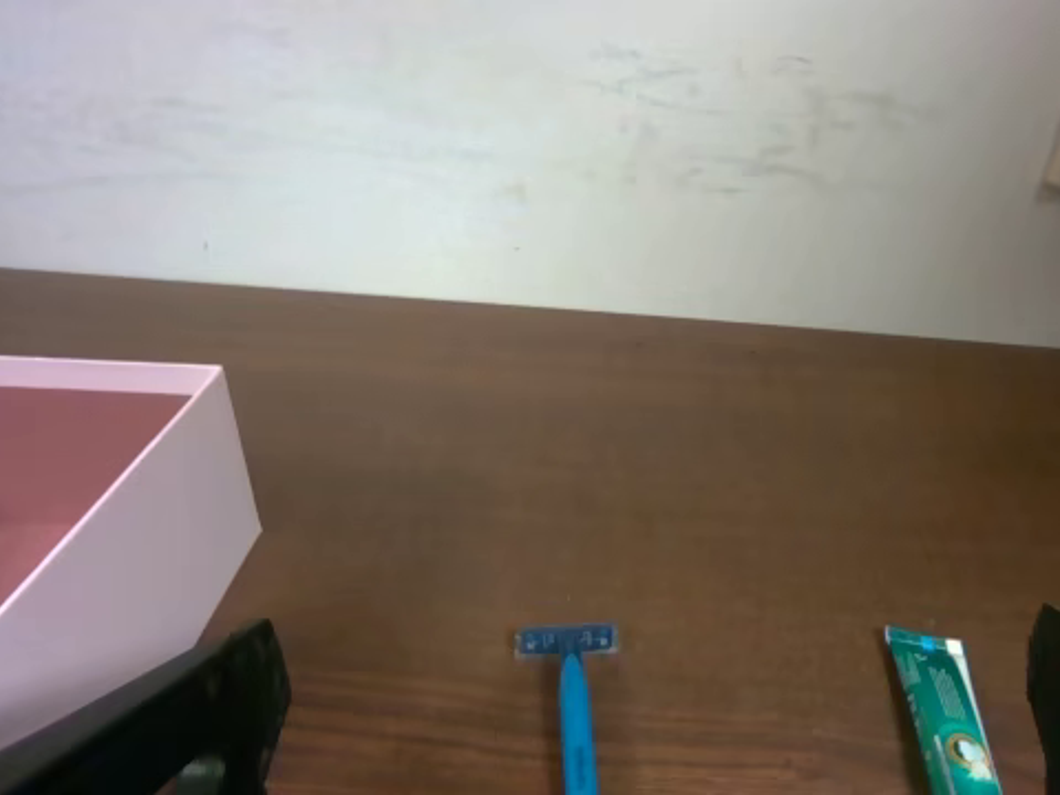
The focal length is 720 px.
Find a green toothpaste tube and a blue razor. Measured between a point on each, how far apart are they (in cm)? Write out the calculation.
Green toothpaste tube: pixel (933, 670), depth ≈ 30.0 cm
Blue razor: pixel (564, 641), depth ≈ 30.3 cm
Offset in the image plane ≈ 15.6 cm
Depth offset = 30.3 - 30.0 = 0.3 cm
Straight-line distance = sqrt(offset in the image plane^2 + depth offset^2) = sqrt(15.6^2 + 0.3^2) = 15.6 cm
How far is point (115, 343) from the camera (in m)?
0.515
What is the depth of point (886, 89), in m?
0.545
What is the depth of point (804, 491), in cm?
42.3
